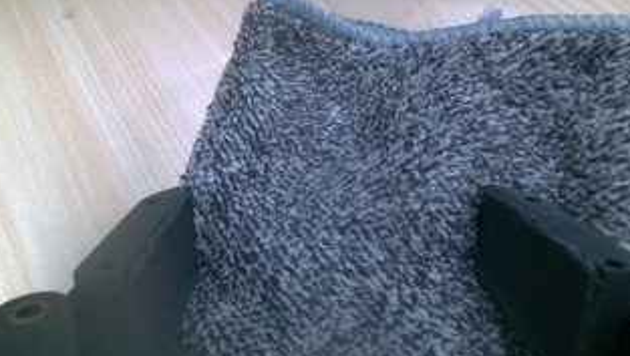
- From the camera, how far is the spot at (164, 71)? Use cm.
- The depth is 14.8 centimeters.
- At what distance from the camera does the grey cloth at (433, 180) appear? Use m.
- About 0.090 meters.
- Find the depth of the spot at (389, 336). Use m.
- The depth is 0.077 meters.
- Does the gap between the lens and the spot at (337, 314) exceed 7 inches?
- Nope.
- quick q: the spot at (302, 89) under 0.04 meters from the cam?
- Nope.
